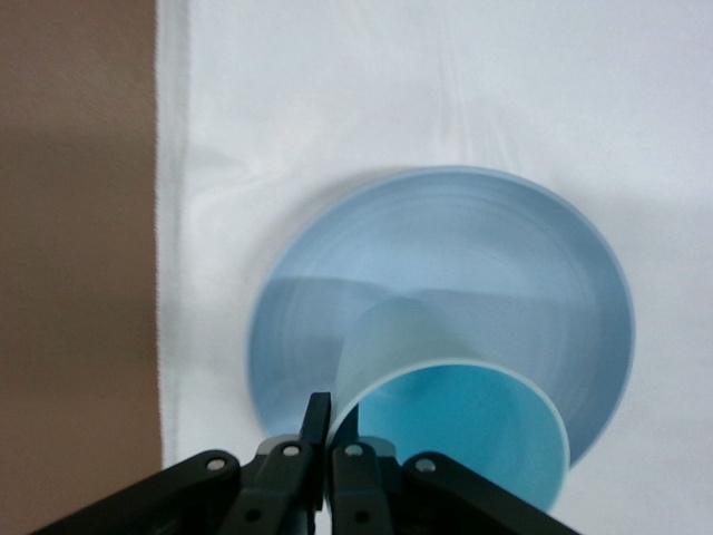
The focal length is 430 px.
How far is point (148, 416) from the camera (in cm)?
24.8
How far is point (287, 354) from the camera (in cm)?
23.0
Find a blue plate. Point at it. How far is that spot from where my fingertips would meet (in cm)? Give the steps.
Where the fingertips would meet: pixel (332, 435), depth ≈ 16.4 cm
Blue plate: pixel (481, 244), depth ≈ 22.2 cm
Forward = object depth - fingertip depth = 22.2 - 16.4 = 5.8 cm
Right of the fingertips ≈ 7.3 cm
Down from the fingertips ≈ -7.6 cm
Straight-line distance = √(forward² + right² + down²) = √(5.8² + 7.3² + (-7.6)²) = 12.0 cm
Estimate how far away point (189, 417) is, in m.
0.248
